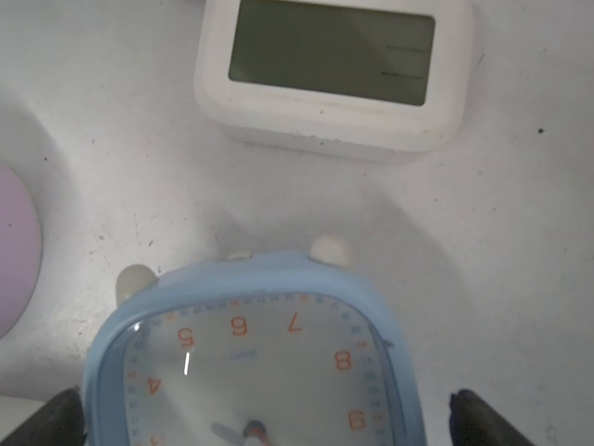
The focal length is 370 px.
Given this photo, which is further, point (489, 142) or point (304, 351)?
point (489, 142)

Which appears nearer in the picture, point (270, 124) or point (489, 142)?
point (270, 124)

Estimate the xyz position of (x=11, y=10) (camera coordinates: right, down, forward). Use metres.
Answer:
(-0.129, -0.089, 0.150)

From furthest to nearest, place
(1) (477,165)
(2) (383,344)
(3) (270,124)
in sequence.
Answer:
(1) (477,165), (3) (270,124), (2) (383,344)

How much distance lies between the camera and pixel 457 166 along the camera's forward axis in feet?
0.481

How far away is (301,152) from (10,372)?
14.1 centimetres

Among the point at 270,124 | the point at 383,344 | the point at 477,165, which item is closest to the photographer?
the point at 383,344

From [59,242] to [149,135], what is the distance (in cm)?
5.5

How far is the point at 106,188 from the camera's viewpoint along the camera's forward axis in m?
0.145

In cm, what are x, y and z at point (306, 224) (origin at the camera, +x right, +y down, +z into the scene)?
(0.3, 0.0, 14.5)

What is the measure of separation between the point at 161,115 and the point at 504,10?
0.478 ft

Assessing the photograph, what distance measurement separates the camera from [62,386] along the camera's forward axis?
0.139 metres

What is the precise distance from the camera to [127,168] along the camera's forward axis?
0.146 meters

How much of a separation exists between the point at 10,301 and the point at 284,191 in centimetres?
11.1

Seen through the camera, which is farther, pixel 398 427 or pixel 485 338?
pixel 485 338

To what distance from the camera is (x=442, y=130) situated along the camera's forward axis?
0.119m

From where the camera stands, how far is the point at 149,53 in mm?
149

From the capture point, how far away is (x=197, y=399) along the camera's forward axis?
0.350 feet

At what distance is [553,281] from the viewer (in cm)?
14.4

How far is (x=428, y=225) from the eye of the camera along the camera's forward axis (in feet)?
0.475

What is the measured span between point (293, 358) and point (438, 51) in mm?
101

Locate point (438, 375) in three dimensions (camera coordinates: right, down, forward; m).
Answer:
(0.051, 0.051, 0.141)

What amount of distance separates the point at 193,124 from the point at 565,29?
15.3 cm
